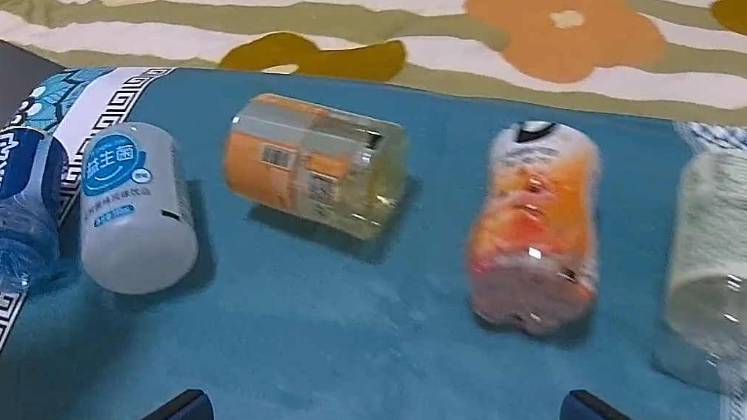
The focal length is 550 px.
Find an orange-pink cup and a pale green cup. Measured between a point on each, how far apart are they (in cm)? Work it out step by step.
Orange-pink cup: at (538, 233), depth ~ 21.9 cm
Pale green cup: at (729, 233), depth ~ 21.3 cm
Gap in the image plane ~ 9.4 cm
Depth gap = 21.9 - 21.3 = 0.6 cm
Total distance = sqrt(gap in the image plane**2 + depth gap**2) = sqrt(9.4**2 + 0.6**2) = 9.4 cm
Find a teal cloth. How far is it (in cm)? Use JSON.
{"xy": [333, 328], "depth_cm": 26.7}
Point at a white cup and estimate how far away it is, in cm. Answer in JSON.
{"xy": [136, 219], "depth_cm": 23.8}
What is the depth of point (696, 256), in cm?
21.9
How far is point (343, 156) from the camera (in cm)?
24.8
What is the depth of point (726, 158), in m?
0.238
